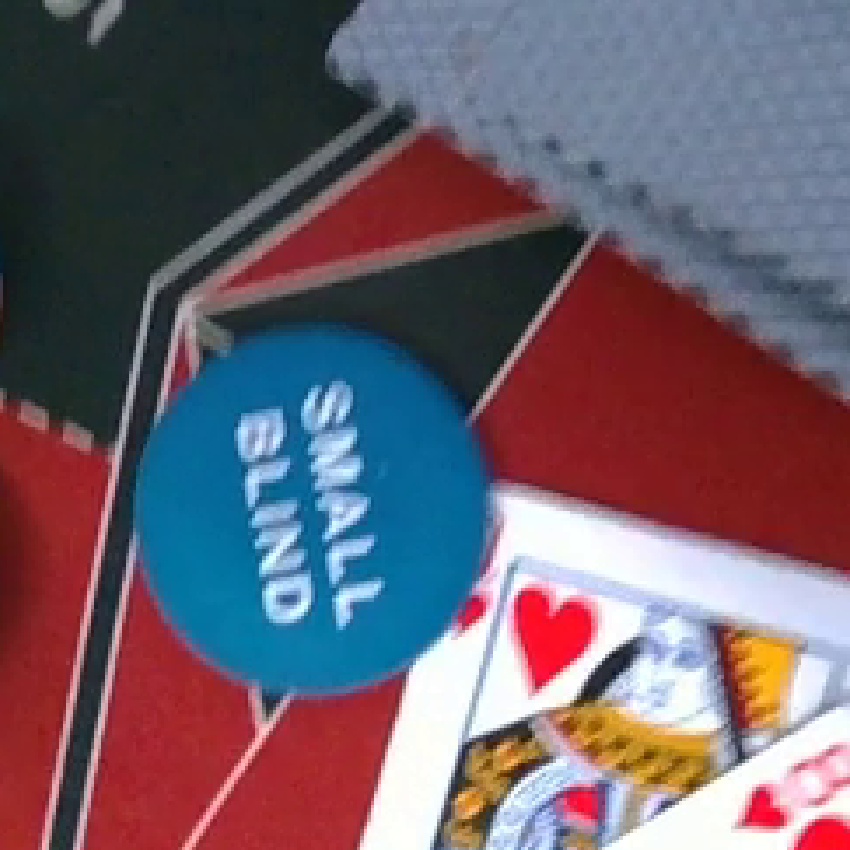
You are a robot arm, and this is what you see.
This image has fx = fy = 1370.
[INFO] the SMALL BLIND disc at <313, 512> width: 4.8 cm
